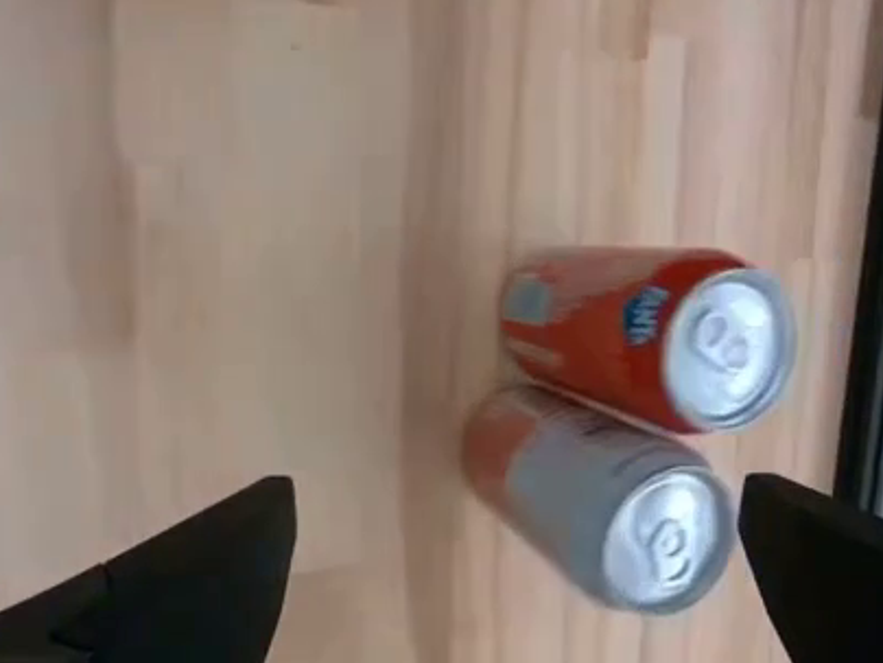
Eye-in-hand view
the orange can at <652, 329> grasp width ... 2.3 inches
the silver can at <608, 493> physical width ... 2.3 inches
est. distance the silver can at <608, 493> to the orange can at <652, 329> ... 2.2 inches
